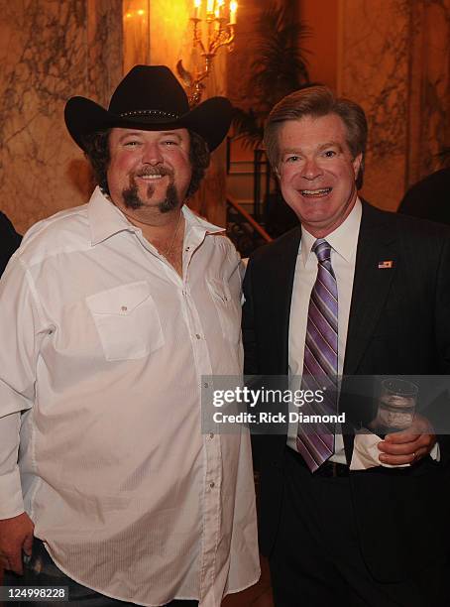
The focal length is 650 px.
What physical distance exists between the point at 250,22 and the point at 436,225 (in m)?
9.35

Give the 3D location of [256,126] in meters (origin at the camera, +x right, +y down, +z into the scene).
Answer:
(0.43, -2.42, 8.95)

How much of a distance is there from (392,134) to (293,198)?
419 cm

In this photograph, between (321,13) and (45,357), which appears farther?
(321,13)

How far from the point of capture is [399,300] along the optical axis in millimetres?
2088

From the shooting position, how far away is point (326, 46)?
10.3m

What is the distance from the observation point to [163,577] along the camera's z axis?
203 cm

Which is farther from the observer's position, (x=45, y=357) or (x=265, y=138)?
(x=265, y=138)

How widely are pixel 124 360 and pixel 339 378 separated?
2.30 feet

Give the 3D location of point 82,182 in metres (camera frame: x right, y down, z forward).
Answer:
(-0.85, -0.72, 3.90)

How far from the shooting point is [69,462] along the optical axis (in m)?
2.00

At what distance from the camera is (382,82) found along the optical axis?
6.12 m

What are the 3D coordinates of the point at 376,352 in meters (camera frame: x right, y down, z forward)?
(0.48, 0.16, 2.08)

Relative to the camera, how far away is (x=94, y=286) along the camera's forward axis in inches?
79.6

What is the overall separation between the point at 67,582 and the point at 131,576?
0.64ft

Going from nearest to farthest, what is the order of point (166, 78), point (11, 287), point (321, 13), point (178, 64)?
1. point (11, 287)
2. point (166, 78)
3. point (178, 64)
4. point (321, 13)

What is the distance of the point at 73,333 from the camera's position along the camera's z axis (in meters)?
1.97

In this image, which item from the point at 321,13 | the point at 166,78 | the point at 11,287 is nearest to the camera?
the point at 11,287

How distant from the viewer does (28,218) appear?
401 centimetres

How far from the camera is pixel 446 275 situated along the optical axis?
82.0 inches

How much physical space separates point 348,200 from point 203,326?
67cm

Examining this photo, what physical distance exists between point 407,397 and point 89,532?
1029 millimetres
